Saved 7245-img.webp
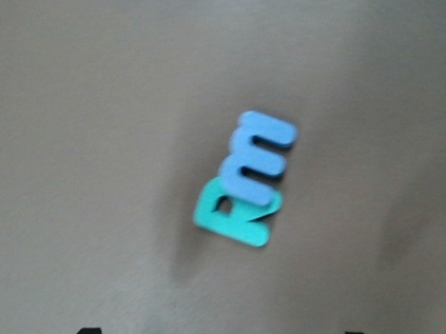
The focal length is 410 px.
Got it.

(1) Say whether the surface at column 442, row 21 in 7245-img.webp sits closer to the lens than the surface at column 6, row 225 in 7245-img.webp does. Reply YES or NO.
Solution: YES
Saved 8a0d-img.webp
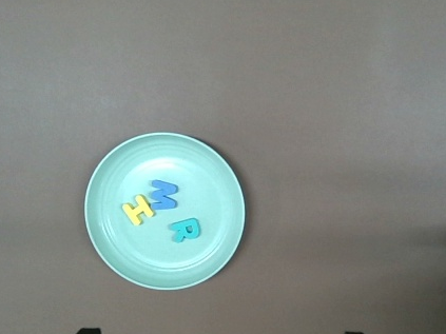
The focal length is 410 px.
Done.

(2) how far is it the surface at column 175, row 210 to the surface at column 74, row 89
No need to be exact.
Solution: 20 cm
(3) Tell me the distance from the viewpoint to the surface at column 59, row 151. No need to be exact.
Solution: 54 cm
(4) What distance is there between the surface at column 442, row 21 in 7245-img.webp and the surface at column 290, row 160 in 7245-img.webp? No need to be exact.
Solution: 8 cm
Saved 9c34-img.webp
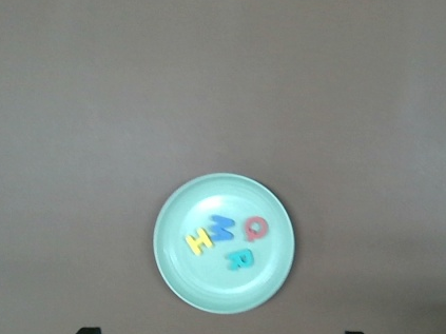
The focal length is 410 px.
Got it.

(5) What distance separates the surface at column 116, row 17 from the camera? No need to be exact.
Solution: 64 cm
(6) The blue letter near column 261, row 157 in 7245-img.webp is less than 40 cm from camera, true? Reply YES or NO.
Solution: YES
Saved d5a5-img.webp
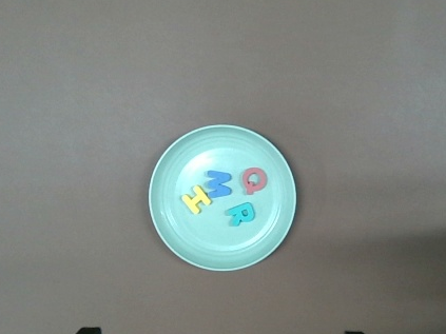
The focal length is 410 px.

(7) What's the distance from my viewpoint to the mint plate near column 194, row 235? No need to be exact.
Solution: 58 cm
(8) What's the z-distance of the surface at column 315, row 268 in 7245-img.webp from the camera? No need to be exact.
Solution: 18 cm
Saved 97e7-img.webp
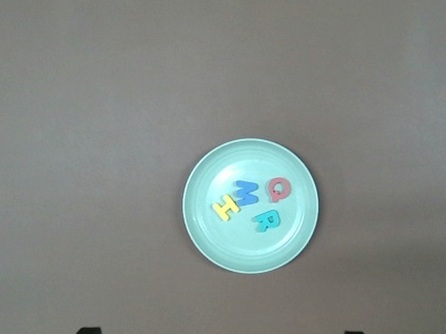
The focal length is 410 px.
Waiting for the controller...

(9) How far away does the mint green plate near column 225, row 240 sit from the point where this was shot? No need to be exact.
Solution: 62 cm
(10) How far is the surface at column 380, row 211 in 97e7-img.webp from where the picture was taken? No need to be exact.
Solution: 60 cm
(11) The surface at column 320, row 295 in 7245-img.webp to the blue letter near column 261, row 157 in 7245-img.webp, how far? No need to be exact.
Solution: 7 cm
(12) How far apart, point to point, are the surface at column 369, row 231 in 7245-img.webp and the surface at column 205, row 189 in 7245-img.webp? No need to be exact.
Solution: 7 cm
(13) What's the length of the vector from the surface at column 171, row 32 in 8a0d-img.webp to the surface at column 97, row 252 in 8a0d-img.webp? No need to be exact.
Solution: 29 cm
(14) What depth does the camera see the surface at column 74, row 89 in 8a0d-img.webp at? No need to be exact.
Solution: 53 cm
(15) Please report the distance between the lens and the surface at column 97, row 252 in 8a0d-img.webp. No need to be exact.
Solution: 52 cm
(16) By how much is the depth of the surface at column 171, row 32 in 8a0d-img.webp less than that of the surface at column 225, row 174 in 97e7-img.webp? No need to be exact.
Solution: 10 cm
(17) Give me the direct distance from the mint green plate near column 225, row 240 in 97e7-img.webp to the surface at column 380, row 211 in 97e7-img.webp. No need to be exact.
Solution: 24 cm
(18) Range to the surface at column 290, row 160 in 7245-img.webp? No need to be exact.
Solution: 18 cm
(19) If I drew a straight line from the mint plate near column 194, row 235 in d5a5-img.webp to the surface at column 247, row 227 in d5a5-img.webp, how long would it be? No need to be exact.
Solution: 8 cm
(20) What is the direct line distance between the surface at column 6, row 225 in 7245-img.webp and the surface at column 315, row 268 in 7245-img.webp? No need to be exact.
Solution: 15 cm
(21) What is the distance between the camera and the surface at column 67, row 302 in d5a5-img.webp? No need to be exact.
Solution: 60 cm
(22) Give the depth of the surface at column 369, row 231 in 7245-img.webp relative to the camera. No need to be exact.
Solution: 17 cm
